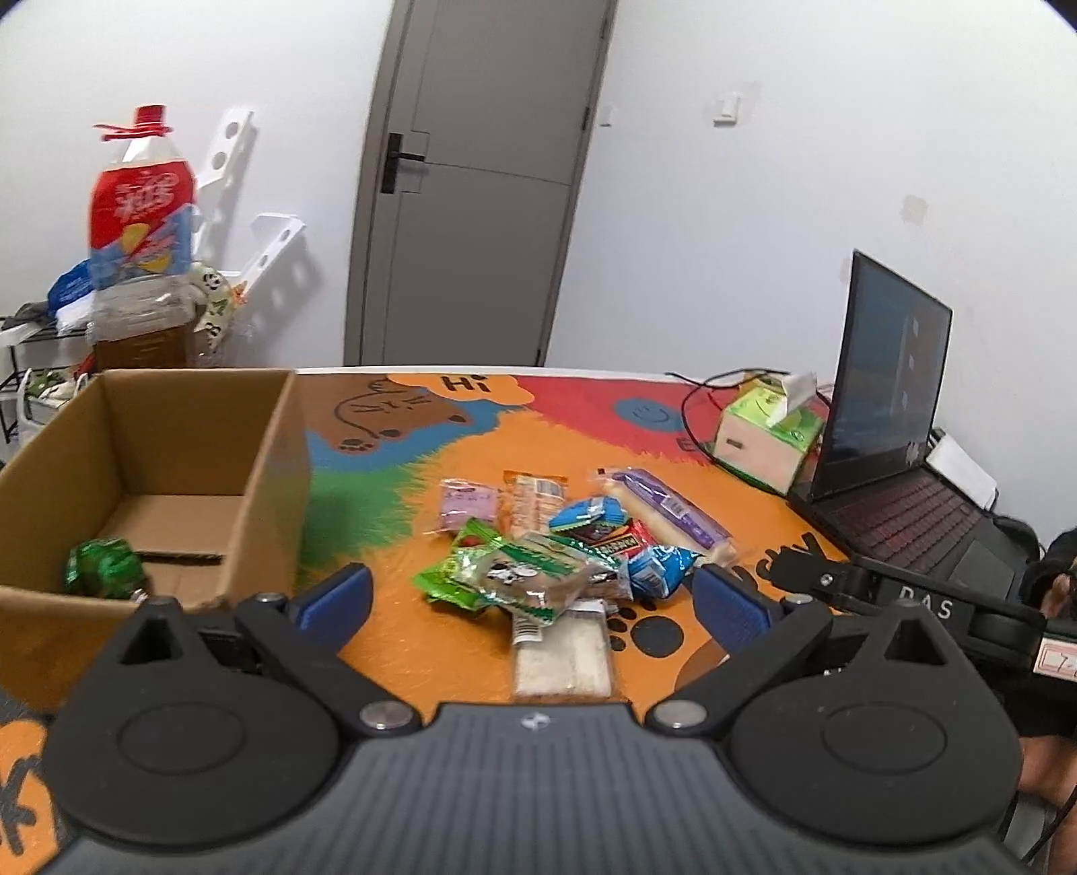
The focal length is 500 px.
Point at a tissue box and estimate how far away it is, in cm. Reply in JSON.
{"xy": [768, 457], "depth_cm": 45.6}
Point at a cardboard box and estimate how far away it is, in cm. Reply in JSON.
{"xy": [192, 466], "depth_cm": 28.6}
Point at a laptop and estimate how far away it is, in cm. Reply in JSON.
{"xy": [873, 497], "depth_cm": 45.7}
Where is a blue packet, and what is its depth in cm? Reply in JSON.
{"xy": [656, 569], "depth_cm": 29.0}
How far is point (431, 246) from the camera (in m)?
1.779
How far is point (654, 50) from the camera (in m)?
1.286
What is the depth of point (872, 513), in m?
0.421
